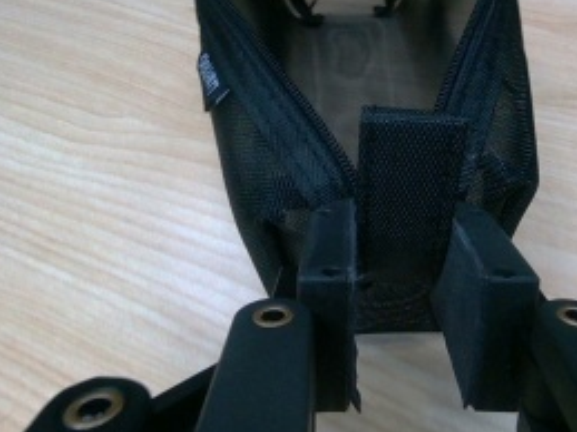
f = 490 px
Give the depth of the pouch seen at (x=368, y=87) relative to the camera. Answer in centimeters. Around 22 cm.
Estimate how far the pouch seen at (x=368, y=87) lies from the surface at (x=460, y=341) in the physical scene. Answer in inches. They're about 6 in apart.
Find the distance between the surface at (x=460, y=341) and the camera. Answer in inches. About 3 in.
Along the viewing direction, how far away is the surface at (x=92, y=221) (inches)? Somewhere near 8 in.
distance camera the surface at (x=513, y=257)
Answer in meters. That's 0.07 m.
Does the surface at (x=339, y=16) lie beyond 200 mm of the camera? yes
